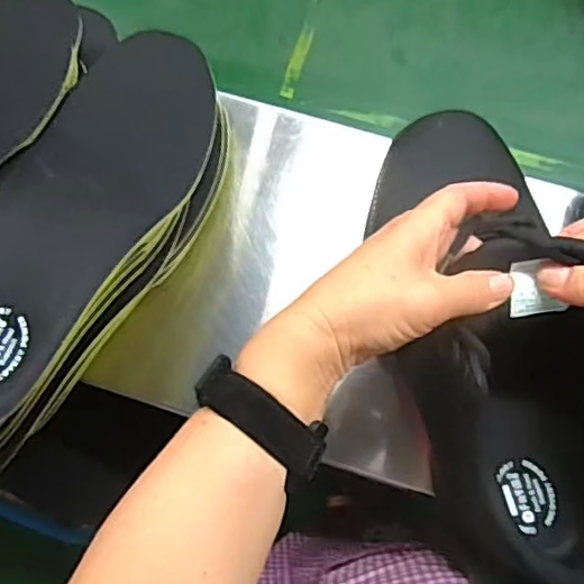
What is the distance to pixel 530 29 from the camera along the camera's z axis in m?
0.531

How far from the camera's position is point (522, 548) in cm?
32.4

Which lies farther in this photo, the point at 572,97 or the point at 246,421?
the point at 572,97

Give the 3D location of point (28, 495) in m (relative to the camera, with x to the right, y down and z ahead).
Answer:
(-0.286, 0.222, 0.713)

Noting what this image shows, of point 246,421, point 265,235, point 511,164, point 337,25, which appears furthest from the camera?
point 337,25

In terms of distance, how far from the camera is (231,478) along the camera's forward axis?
281 millimetres

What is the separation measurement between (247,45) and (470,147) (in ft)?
0.673

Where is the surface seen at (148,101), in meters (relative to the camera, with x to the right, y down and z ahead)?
(-0.091, -0.120, 0.442)

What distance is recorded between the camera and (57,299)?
36.8cm

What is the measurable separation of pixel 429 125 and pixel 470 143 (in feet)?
0.100

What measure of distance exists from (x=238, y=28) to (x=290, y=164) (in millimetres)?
132

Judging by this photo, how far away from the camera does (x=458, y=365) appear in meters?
0.336

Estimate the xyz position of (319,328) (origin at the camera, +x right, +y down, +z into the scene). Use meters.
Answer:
(0.012, 0.017, 0.305)

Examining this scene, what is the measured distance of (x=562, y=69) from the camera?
521mm

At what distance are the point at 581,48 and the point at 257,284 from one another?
29.9 cm

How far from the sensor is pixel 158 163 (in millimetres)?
420

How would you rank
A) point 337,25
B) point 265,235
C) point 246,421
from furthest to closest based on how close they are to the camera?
point 337,25
point 265,235
point 246,421

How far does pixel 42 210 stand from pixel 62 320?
67 millimetres

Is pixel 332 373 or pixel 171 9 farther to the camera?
pixel 171 9

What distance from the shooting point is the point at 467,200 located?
345 mm

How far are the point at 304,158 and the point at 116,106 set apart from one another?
0.451 feet

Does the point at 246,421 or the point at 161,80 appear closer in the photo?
the point at 246,421

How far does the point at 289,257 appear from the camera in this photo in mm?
493
